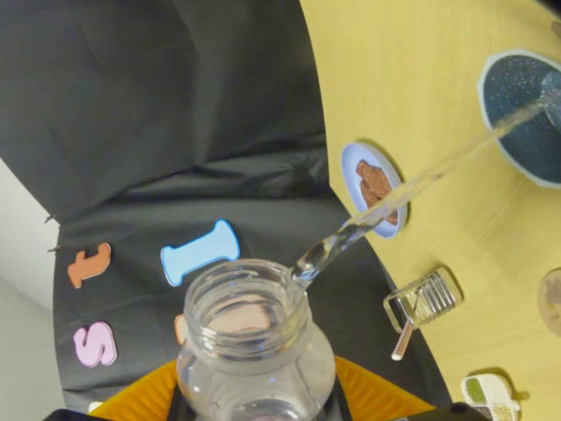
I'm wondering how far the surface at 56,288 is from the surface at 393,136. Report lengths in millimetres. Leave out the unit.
1513
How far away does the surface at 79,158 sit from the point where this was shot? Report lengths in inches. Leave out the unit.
41.7
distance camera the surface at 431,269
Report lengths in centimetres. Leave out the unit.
42.0
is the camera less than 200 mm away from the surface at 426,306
no
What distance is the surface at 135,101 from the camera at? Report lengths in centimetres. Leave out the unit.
91.0
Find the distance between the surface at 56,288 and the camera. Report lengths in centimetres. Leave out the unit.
101.3
